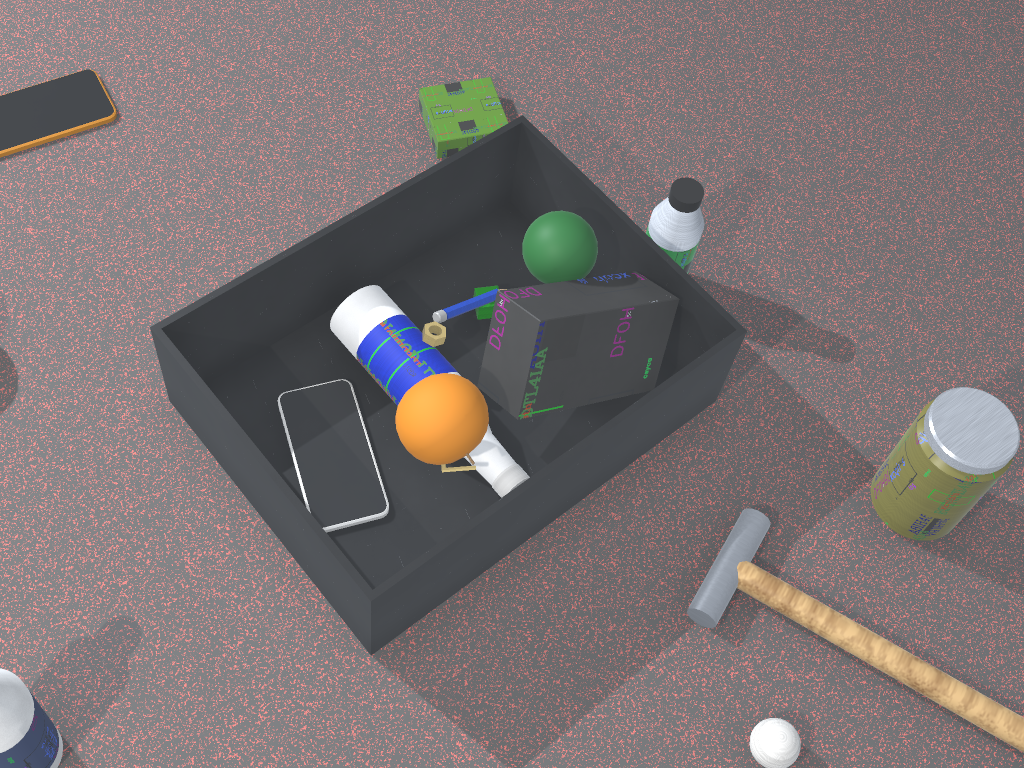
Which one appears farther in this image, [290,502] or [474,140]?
[474,140]

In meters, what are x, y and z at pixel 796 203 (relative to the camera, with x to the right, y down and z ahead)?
(0.296, -0.188, 1.347)

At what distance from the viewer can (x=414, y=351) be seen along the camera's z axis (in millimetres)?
1137

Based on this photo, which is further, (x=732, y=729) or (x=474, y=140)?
(x=474, y=140)

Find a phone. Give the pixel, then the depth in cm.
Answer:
[333, 455], 113.5 cm

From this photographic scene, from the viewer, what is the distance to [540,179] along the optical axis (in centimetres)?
123.9

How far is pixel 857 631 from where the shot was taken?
1.081m

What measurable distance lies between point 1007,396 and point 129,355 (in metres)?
0.828

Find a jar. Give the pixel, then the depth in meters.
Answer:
[945, 463], 1.053 meters

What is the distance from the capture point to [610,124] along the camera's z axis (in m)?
1.380

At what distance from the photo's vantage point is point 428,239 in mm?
1252

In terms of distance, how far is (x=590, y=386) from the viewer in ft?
3.691

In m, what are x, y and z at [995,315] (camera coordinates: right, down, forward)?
(0.483, -0.068, 1.296)

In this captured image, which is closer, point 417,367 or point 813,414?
point 417,367

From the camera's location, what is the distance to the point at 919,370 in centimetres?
125.3

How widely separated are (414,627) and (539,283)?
14.53 inches

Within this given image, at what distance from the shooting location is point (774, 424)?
1207mm

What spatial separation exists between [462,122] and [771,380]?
40.9 cm

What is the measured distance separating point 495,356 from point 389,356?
0.335ft
